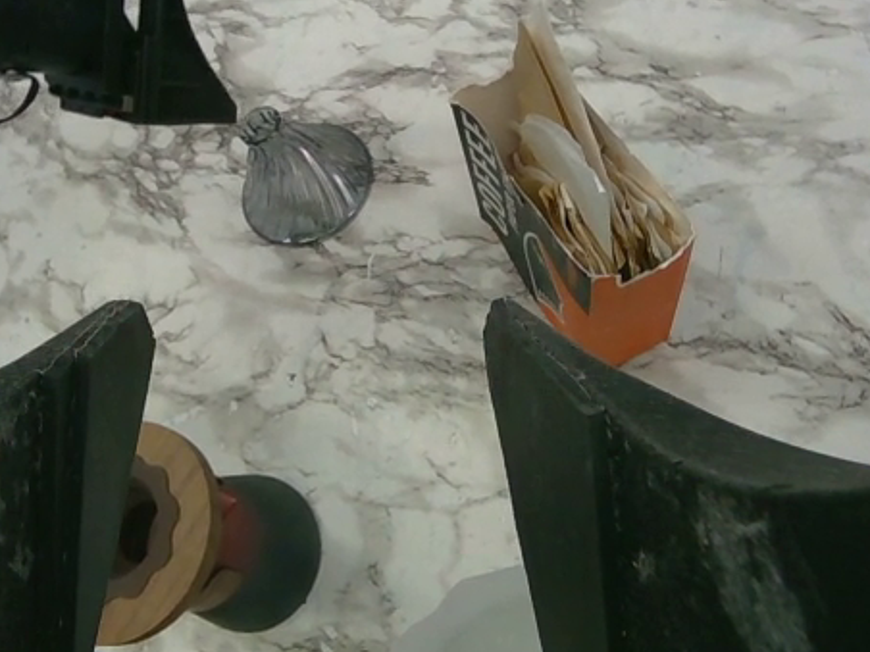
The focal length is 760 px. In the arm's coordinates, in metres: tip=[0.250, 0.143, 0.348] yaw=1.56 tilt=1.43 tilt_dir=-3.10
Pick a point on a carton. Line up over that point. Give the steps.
Carton: pixel (609, 316)
Where the gripper would land: (541, 549)
Gap right in the image ≈ 0.058 m
Gap up in the image ≈ 0.095 m
Image right, in the arm's axes = (cos(yaw), sin(yaw)) = (cos(1.56), sin(1.56)) = (0.011, 1.000)
Image up, in the arm's axes = (-sin(yaw), cos(yaw)) = (-1.000, 0.011)
Move = gap right · image right + gap up · image up = 0.058 · (0.011, 1.000) + 0.095 · (-1.000, 0.011) = (-0.094, 0.059) m
New position = tip + move = (0.250, 0.143) + (-0.094, 0.059) = (0.156, 0.202) m
Length of the move = √((-0.094)² + 0.059²) = 0.111 m
Lined up to begin with (within 0.02 m)? 0.111 ≥ 0.02, so no
